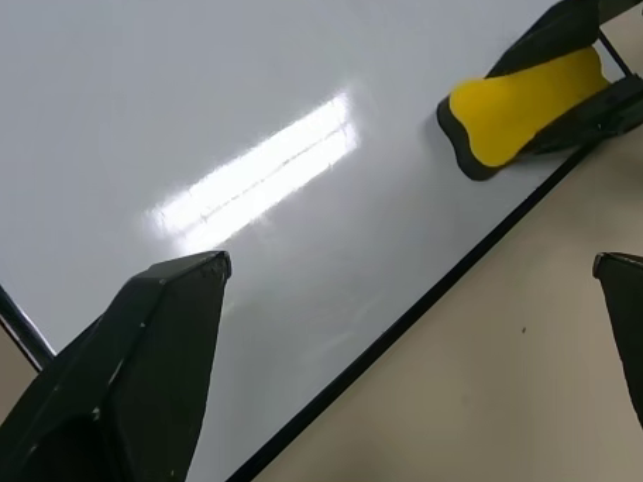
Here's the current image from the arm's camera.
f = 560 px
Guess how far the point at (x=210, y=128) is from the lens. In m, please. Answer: It's 0.179 m away.
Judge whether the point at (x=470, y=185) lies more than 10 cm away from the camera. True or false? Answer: true
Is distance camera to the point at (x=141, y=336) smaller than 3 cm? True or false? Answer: false
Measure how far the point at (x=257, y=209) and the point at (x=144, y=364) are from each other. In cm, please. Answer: Estimated: 11.1 cm.
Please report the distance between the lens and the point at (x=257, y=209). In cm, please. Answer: About 17.7 cm.
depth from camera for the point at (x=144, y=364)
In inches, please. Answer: Its depth is about 2.7 in.
